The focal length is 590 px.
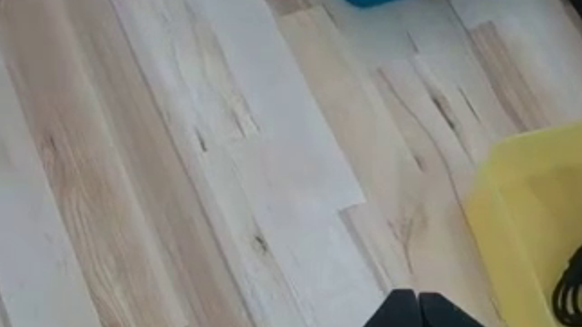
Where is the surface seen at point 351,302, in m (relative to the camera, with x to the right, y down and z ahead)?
(0.037, 0.086, 0.353)

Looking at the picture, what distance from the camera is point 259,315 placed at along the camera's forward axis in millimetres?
348

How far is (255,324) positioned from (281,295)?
23mm

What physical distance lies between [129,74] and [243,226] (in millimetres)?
130

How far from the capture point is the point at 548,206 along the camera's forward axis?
0.38 meters

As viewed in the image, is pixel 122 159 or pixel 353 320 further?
pixel 122 159

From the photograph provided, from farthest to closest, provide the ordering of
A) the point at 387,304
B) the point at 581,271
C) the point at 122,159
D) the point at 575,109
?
the point at 575,109, the point at 122,159, the point at 581,271, the point at 387,304

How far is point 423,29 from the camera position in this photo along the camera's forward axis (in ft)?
1.44

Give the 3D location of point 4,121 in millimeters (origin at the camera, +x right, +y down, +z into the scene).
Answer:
(-177, -25, 392)

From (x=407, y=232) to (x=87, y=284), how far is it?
19.6cm

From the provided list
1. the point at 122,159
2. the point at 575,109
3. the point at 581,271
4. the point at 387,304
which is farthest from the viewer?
the point at 575,109

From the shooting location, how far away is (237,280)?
356 mm

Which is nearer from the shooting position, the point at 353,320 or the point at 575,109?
the point at 353,320

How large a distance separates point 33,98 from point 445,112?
0.895ft

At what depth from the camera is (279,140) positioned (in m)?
0.40

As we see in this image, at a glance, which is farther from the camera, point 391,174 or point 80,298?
point 391,174

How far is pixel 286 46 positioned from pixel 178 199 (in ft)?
0.44

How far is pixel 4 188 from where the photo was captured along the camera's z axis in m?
0.37

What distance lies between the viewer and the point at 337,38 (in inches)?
16.95

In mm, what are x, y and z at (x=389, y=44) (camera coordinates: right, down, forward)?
(73, -87, 431)

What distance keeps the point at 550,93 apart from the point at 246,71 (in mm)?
222

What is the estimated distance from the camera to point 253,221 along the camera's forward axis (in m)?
0.37

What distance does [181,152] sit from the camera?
38.9 cm
